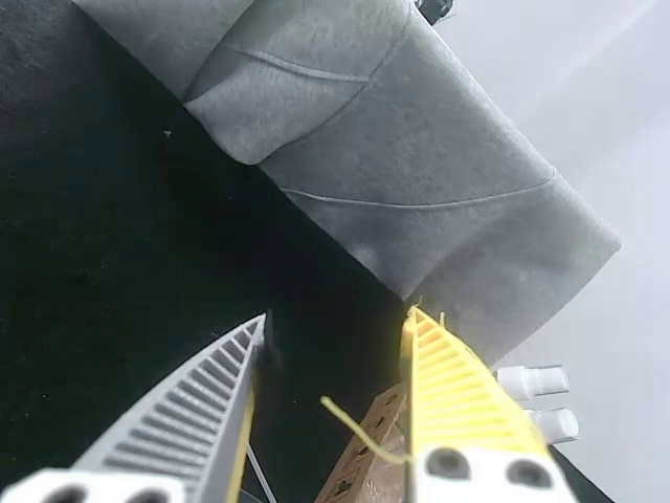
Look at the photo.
Compute the depth of the grey cloth near (345, 137) in camera coordinates. (Unit: centimetres)

40.8

Camera distance of the spot at (443, 191) in centimetres?

42.3

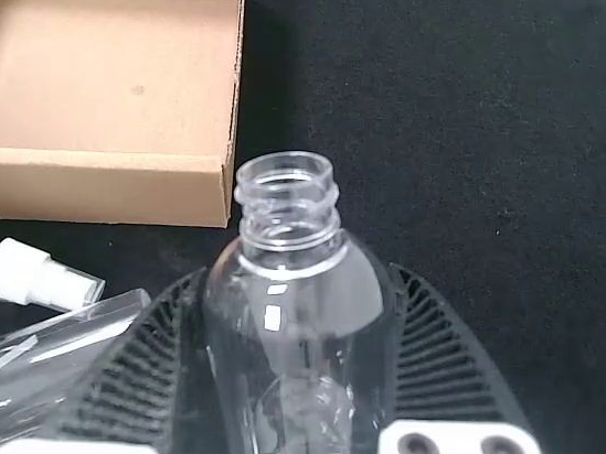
Compute the depth of the spot at (563, 207) in camera coordinates. (Unit: centimetres)

23.8

Camera distance of the spot at (407, 305) in centimetres?

11.4

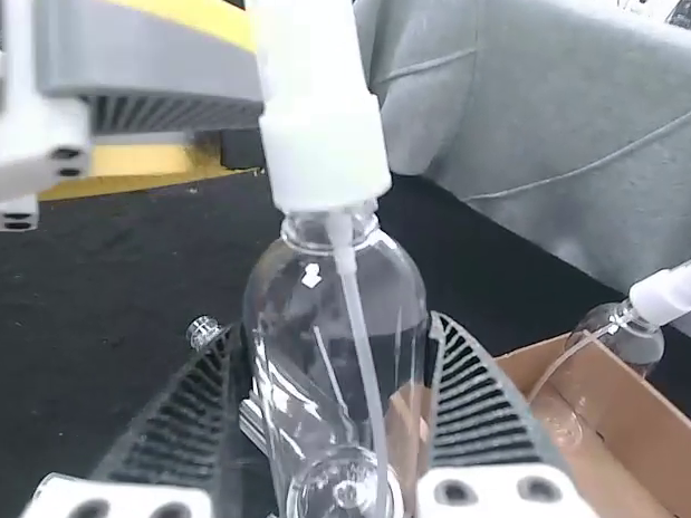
Compute the depth of the cardboard box near (597, 402) in camera coordinates. (Unit: centimetres)

30.8

Camera distance of the spot at (545, 413) in centimetres?

30.9

